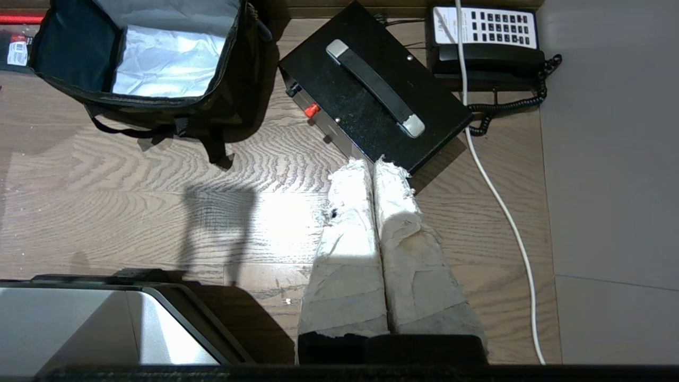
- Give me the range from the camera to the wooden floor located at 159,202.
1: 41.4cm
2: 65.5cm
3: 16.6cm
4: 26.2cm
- 2: 65.5cm
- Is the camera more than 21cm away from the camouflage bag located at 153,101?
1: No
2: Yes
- 2: Yes
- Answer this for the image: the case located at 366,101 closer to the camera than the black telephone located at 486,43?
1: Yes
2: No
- 1: Yes
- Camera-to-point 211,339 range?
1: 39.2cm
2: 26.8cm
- 1: 39.2cm
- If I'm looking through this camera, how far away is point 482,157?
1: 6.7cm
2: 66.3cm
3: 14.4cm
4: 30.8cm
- 2: 66.3cm
